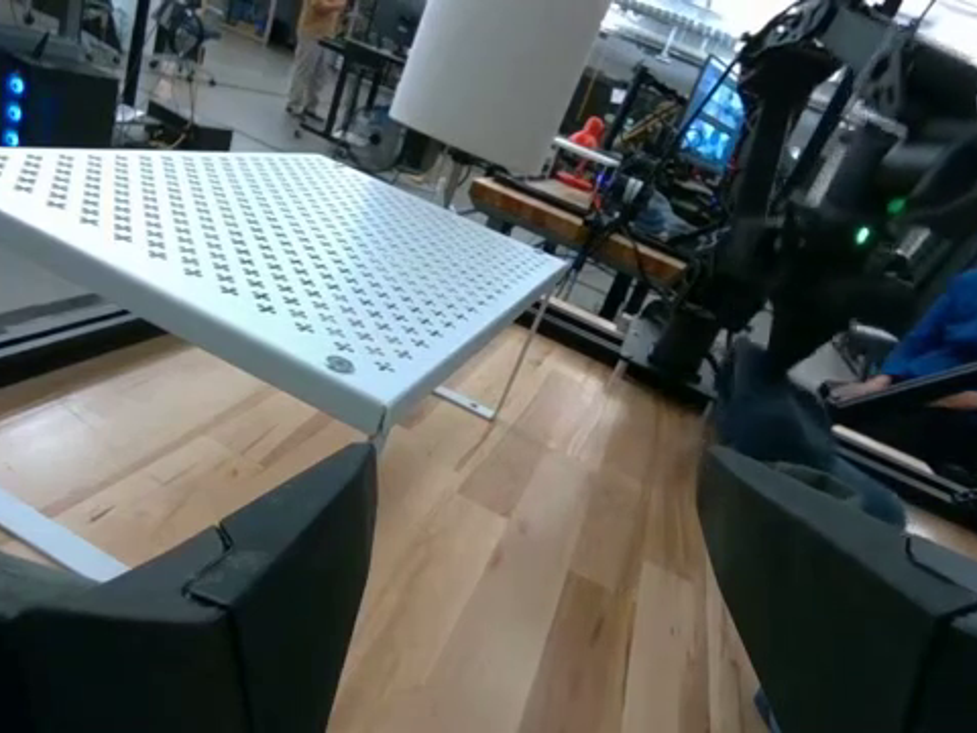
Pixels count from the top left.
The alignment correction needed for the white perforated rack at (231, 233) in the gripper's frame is 123 millimetres left and 13 millimetres up.
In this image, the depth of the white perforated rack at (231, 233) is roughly 297 millimetres.
